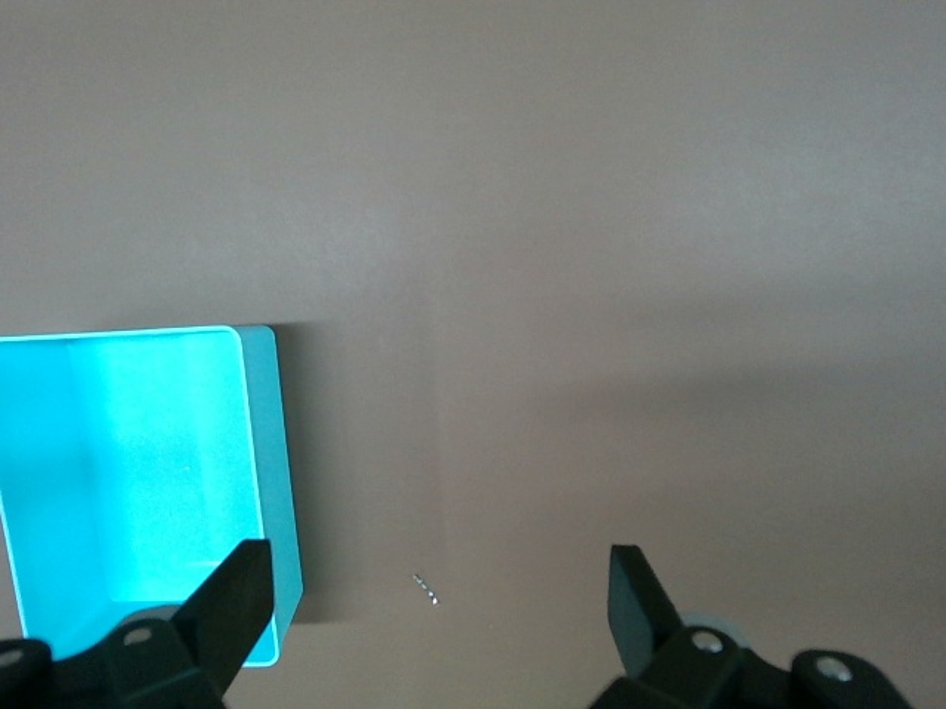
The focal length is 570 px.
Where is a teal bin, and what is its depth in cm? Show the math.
Position in the image: (142, 436)
Endpoints: (139, 331), (154, 606)
Size in pixels = sqrt((154 - 139)^2 + (606 - 331)^2) = 275 px
Physical size ≈ 31.1 cm
Distance = focal length * physical size / size in pixels = 570 * 31.1 / 275 = 64.5 cm
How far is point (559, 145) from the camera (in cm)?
55.0
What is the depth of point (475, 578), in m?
0.625
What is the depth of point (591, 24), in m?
0.532
